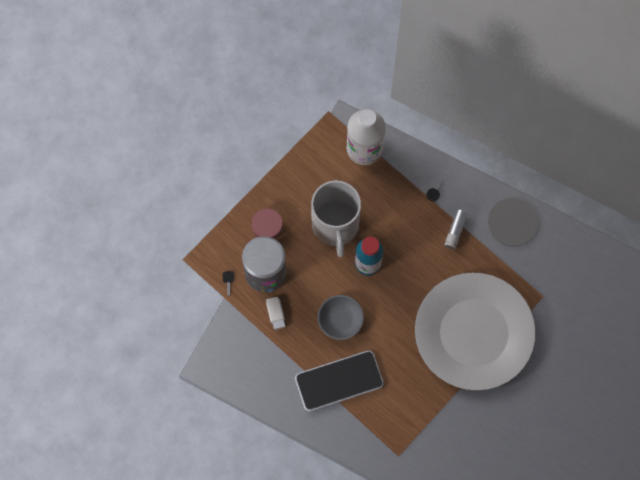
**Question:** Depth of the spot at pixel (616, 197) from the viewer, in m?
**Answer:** 3.36 m

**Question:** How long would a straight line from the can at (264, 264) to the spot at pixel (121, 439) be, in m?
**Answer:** 0.85 m

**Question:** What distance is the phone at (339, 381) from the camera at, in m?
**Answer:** 2.66 m

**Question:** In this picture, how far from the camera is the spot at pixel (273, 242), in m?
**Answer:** 2.62 m

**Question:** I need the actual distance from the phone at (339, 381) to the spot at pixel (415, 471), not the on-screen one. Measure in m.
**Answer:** 0.20 m

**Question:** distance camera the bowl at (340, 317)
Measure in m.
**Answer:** 2.69 m

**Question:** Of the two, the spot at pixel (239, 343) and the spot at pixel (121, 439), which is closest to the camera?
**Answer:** the spot at pixel (239, 343)

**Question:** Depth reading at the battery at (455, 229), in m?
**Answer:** 2.72 m

